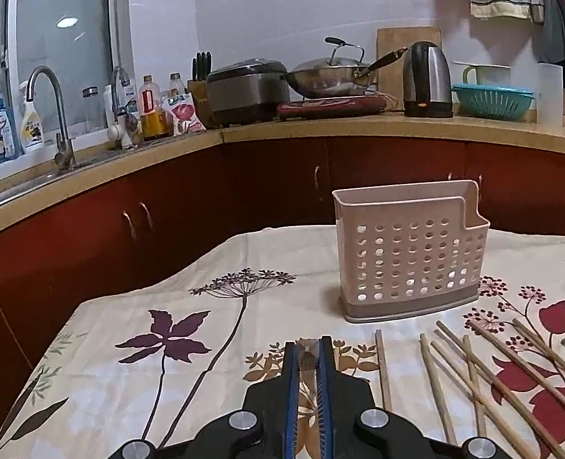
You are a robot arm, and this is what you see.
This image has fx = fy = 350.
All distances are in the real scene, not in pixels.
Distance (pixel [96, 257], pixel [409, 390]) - 718 mm
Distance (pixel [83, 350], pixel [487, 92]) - 1167 mm
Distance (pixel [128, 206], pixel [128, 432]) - 633 mm
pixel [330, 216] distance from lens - 988 mm
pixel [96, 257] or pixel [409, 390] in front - pixel [409, 390]
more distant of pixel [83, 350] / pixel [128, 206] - pixel [128, 206]
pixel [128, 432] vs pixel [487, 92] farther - pixel [487, 92]
